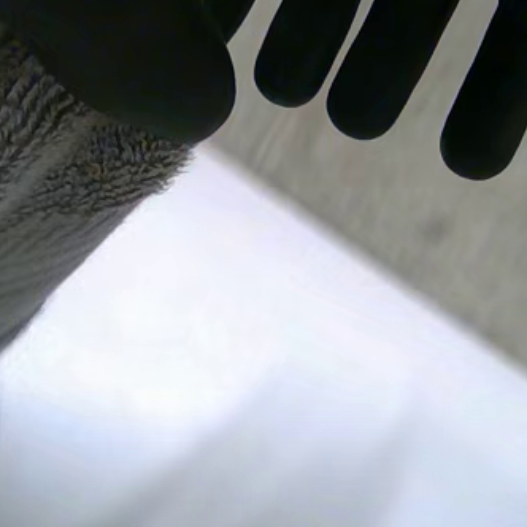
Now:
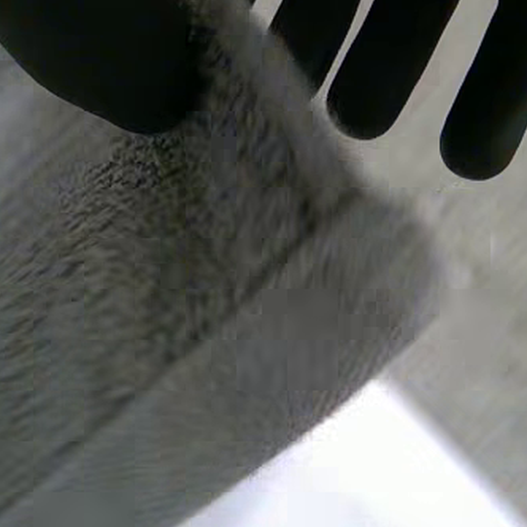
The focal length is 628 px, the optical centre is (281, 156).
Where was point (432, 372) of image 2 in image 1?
out of view
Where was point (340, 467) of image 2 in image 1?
[489, 460]
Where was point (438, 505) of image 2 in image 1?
out of view
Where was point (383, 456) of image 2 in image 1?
out of view
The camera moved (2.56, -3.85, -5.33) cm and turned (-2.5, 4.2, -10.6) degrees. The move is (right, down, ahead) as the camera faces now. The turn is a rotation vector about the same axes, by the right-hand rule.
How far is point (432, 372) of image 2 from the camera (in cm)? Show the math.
In image 1: out of view, so can't triangulate
Depth by eye ~ 65.9 cm
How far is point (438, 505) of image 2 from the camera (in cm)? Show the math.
In image 1: out of view, so can't triangulate
Depth by eye ~ 54.7 cm
